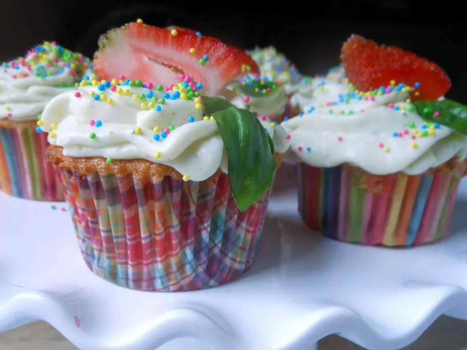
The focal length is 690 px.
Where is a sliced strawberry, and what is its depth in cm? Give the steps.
Pixel: (164, 57)
Edges: (98, 50), (240, 65)
Apparent size = √((240 - 98)² + (65 - 50)²) = 143 px
Physical size ≈ 4.6 cm
Distance from the camera = focal length · physical size / apparent size = 690 · 4.6 / 143 = 22.2 cm
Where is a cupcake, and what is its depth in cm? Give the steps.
Pixel: (162, 162)
Edges: (134, 23), (189, 289)
Apparent size = √((189 - 134)² + (289 - 23)²) = 272 px
Physical size ≈ 8.3 cm
Distance from the camera = focal length · physical size / apparent size = 690 · 8.3 / 272 = 21.1 cm
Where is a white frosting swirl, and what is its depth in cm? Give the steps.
Pixel: (140, 128)
Edges: (43, 113), (284, 151)
Apparent size = √((284 - 43)² + (151 - 113)²) = 244 px
Physical size ≈ 7.2 cm
Distance from the camera = focal length · physical size / apparent size = 690 · 7.2 / 244 = 20.4 cm
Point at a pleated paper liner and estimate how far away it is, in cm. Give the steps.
Pixel: (162, 229)
Edges: (70, 212), (257, 245)
Apparent size = √((257 - 70)² + (245 - 212)²) = 190 px
Physical size ≈ 5.9 cm
Distance from the camera = focal length · physical size / apparent size = 690 · 5.9 / 190 = 21.4 cm
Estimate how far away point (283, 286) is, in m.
0.216
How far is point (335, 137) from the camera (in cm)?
24.6
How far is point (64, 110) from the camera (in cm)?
21.7
